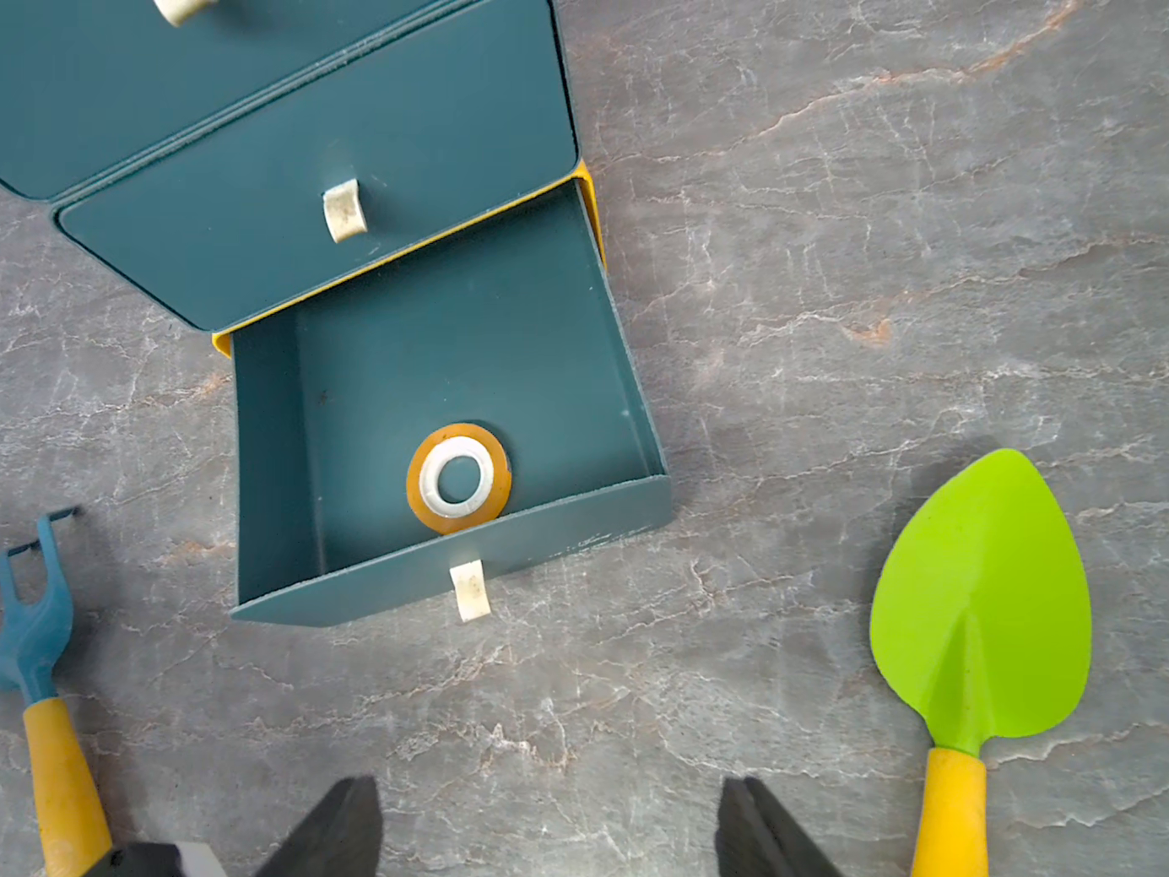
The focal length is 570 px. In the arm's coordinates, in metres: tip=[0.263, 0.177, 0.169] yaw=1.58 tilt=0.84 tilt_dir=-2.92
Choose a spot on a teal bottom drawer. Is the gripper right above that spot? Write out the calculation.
Teal bottom drawer: at (478, 332)
Spot straight below the gripper: (630, 758)
Error right in the picture ≈ -0.074 m
Error up in the picture ≈ 0.205 m
Picture right, in the arm's axes = (cos(yaw), sin(yaw)) = (cos(1.58), sin(1.58)) = (-0.009, 1.000)
Picture up, in the arm's axes = (-sin(yaw), cos(yaw)) = (-1.000, -0.009)
Move = error right · picture right + error up · picture up = -0.074 · (-0.009, 1.000) + 0.205 · (-1.000, -0.009) = (-0.204, -0.076) m
Goal = tip + move = (0.263, 0.177) + (-0.204, -0.076) = (0.059, 0.101) m
Length of the move = √((-0.204)² + (-0.076)²) = 0.218 m
Lined up (within 0.02 m)? 0.218 ≥ 0.02, so no
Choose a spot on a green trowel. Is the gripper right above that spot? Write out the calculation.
Green trowel: at (979, 614)
Spot straight below the gripper: (630, 758)
Error right in the picture ≈ 0.137 m
Error up in the picture ≈ 0.052 m
Picture right, in the arm's axes = (cos(yaw), sin(yaw)) = (cos(1.58), sin(1.58)) = (-0.009, 1.000)
Picture up, in the arm's axes = (-sin(yaw), cos(yaw)) = (-1.000, -0.009)
Move = error right · picture right + error up · picture up = 0.137 · (-0.009, 1.000) + 0.052 · (-1.000, -0.009) = (-0.053, 0.137) m
Goal = tip + move = (0.263, 0.177) + (-0.053, 0.137) = (0.210, 0.314) m
Length of the move = √((-0.053)² + 0.137²) = 0.147 m
Lined up (within 0.02 m)? 0.147 ≥ 0.02, so no
